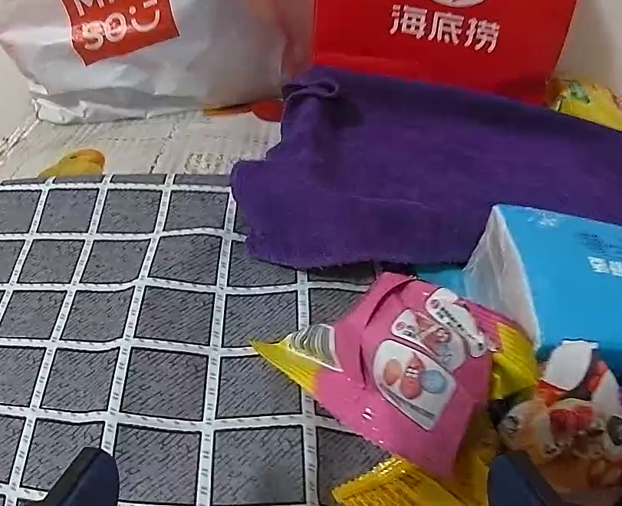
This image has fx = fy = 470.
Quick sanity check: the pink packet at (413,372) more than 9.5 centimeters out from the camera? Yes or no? yes
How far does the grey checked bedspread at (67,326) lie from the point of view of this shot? 21.6 centimeters
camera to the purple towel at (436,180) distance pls 32.8 centimeters
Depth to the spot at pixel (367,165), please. 33.5 centimeters
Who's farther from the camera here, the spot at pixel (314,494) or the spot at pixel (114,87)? the spot at pixel (114,87)
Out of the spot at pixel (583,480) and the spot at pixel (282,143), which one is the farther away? the spot at pixel (282,143)
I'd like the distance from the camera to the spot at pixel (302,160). 26.8 centimeters
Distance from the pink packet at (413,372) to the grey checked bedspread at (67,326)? 17.4 centimeters
